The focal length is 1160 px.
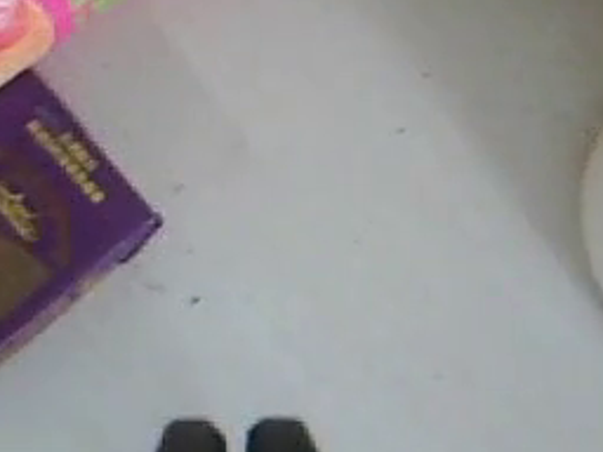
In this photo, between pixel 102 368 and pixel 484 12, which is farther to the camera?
pixel 484 12

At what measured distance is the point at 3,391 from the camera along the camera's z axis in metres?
0.29

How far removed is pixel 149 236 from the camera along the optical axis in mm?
279

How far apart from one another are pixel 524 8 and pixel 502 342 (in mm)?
96

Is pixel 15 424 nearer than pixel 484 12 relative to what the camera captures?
Yes

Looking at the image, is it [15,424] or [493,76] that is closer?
[15,424]

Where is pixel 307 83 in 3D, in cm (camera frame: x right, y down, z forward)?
(0.2, -3.9, 31.8)

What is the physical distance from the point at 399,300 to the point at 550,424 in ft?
0.18

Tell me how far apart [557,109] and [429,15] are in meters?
0.04

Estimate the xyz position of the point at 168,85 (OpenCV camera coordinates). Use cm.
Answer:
(-3.6, -3.8, 30.8)

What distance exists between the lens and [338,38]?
321 mm

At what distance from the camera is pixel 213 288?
304mm

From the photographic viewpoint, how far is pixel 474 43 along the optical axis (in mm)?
330

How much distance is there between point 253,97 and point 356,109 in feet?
0.10

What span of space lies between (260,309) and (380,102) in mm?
67

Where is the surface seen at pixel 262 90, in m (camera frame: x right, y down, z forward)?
(-0.011, -0.037, 0.314)

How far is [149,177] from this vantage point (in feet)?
1.00

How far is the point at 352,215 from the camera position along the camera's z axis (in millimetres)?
316

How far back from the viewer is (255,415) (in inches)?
11.92

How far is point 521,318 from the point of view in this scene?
32.3 cm
